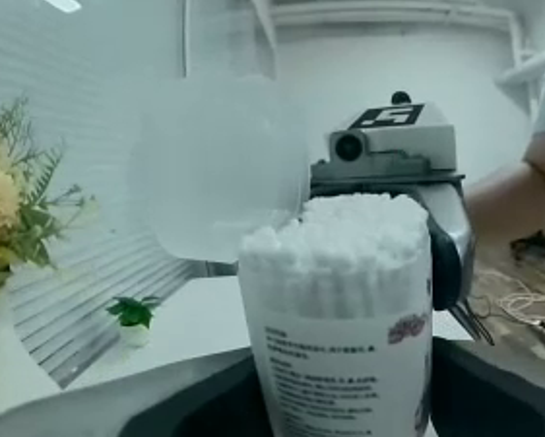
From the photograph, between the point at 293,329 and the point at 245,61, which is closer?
the point at 293,329

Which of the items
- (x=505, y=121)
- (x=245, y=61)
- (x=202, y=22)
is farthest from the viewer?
(x=505, y=121)

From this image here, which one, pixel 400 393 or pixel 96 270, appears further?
pixel 96 270

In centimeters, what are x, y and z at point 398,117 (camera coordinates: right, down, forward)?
(8.6, -7.2, 18.4)

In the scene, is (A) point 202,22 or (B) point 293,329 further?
(A) point 202,22

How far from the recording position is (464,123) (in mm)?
2694

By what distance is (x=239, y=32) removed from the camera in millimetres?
1590

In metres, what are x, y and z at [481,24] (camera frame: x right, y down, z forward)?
(2.265, -2.254, 2.355)

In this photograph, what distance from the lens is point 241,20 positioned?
1659mm

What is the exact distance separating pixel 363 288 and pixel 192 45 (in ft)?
3.699

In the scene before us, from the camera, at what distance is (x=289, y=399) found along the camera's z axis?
0.084 metres

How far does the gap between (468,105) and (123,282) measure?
3510 mm

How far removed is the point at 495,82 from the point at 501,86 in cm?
9.0

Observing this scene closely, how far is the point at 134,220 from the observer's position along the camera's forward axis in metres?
0.653

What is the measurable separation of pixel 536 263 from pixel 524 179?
2.737m

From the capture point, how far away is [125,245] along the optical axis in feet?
2.008

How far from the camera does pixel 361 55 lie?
9.336 feet

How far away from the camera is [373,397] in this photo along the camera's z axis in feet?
0.242

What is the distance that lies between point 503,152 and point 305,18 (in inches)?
106.99

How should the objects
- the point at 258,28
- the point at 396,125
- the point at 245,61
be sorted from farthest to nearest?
1. the point at 258,28
2. the point at 245,61
3. the point at 396,125

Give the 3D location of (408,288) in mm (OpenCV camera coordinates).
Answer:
(34, 19, 70)

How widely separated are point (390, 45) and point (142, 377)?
358.7 centimetres

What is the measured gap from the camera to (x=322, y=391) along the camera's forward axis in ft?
0.253
